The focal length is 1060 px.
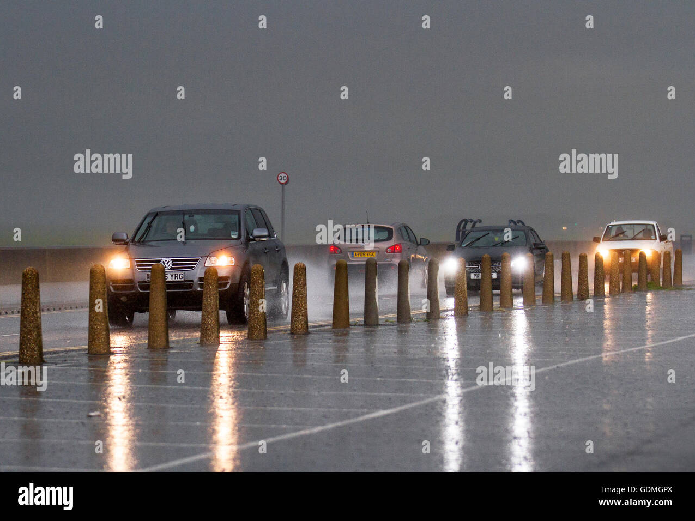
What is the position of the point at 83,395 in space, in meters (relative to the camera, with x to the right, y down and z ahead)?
(-2.13, 1.09, 8.59)

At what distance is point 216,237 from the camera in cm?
1594

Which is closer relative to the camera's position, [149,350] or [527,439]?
[527,439]

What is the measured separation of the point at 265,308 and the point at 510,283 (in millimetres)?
6898

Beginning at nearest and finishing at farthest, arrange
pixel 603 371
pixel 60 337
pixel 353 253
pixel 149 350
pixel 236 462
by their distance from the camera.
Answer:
pixel 236 462, pixel 603 371, pixel 149 350, pixel 60 337, pixel 353 253

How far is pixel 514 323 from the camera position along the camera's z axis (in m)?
15.7

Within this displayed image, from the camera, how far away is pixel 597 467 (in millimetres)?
5913

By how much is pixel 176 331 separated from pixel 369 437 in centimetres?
874

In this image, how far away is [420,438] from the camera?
6724 mm

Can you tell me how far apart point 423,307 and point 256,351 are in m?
7.98

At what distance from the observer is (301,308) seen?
13.7 meters

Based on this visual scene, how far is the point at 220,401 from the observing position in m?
8.24

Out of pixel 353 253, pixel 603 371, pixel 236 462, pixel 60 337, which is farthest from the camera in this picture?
pixel 353 253

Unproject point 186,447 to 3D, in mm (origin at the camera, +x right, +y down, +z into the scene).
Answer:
(-977, 1138, 6463)

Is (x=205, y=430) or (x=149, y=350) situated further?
(x=149, y=350)

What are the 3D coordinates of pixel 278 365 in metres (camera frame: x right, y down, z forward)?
(-0.68, 1.04, 10.46)

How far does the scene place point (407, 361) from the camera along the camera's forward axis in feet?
35.7

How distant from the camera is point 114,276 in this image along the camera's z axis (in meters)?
15.3

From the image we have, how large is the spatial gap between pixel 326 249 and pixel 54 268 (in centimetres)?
1017

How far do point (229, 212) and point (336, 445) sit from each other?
403 inches

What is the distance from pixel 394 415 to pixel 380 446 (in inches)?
43.9

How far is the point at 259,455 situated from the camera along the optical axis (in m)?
6.24
